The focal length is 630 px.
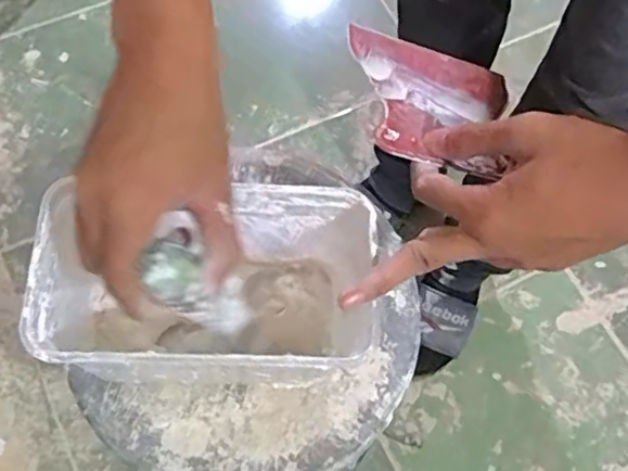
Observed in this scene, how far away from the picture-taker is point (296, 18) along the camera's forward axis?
1281 mm

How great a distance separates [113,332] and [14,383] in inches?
22.29

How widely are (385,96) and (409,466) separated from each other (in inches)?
25.55

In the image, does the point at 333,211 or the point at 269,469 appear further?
the point at 269,469

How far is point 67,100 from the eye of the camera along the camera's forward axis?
109.9 cm

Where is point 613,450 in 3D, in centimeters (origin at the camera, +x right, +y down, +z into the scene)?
(43.3, 31.2, 92.8)

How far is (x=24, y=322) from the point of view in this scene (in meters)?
0.340

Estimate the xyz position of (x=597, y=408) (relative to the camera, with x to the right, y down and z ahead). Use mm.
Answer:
(420, 257, 952)

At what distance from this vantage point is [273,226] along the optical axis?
0.421 metres

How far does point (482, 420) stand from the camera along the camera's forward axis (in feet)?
3.047

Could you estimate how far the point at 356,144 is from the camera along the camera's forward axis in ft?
3.644

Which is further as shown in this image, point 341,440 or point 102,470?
point 102,470

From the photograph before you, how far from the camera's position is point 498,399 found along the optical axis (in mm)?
943

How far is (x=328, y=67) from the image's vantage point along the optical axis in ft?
3.956

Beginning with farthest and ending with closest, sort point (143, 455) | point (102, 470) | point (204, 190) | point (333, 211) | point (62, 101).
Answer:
1. point (62, 101)
2. point (102, 470)
3. point (143, 455)
4. point (333, 211)
5. point (204, 190)

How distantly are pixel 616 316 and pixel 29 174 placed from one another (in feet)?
3.209

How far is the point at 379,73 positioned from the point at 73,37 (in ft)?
3.029

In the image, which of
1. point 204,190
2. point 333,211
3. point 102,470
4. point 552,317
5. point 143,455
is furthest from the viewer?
point 552,317

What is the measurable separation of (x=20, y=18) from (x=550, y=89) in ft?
3.198

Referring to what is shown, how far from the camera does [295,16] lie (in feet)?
4.214

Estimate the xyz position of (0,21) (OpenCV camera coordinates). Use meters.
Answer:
(-0.582, -0.398, 1.162)

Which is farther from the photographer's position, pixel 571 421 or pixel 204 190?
pixel 571 421

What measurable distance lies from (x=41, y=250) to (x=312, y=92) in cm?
89.0
